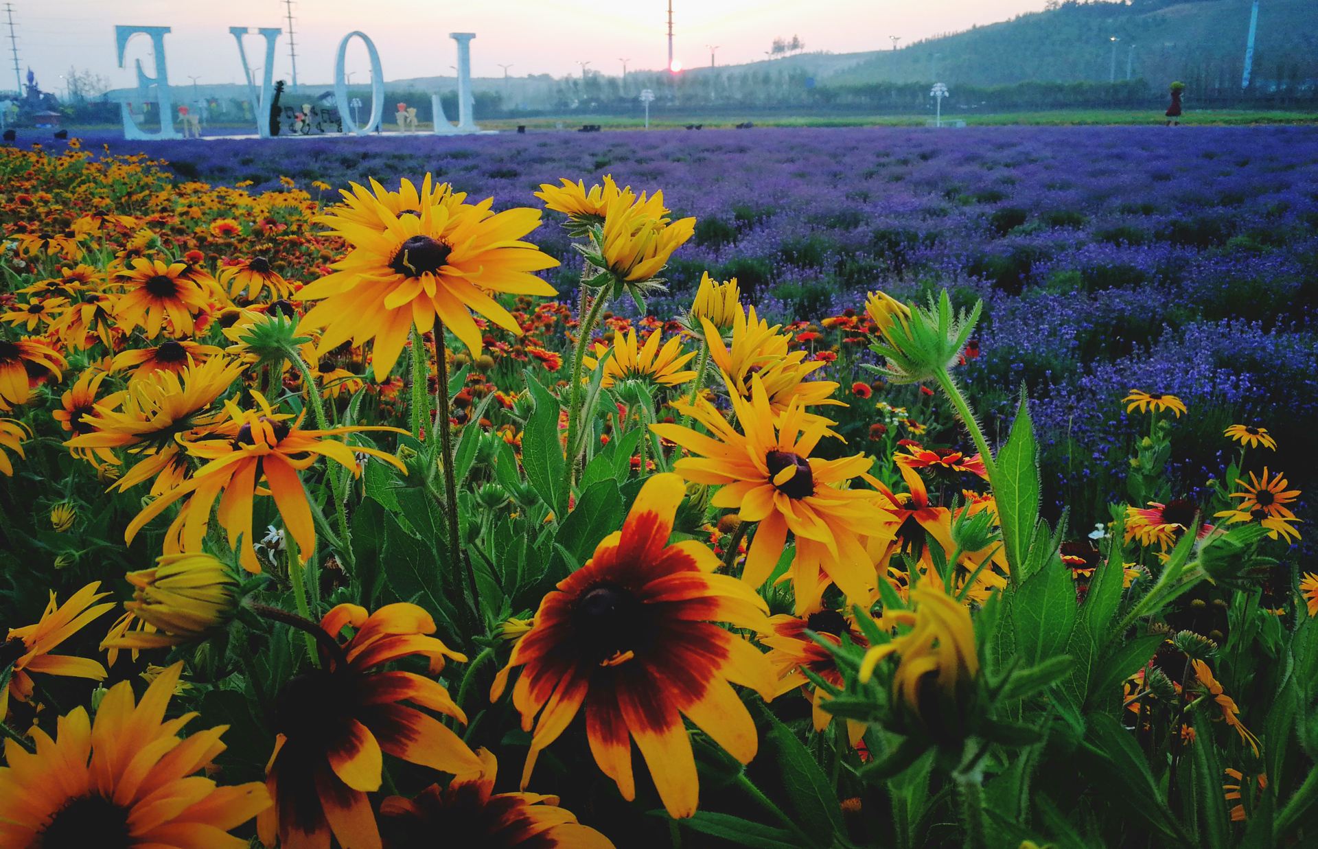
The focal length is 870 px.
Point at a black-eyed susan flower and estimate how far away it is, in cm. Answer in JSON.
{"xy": [643, 654], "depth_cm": 28.2}
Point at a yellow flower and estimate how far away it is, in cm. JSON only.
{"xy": [428, 277], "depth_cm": 33.6}
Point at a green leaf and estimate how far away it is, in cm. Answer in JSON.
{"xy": [1018, 489], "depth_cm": 32.4}
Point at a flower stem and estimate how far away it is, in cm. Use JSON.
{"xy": [452, 485], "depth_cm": 35.2}
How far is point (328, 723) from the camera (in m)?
0.27
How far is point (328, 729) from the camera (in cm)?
27.3
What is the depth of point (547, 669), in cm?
27.9
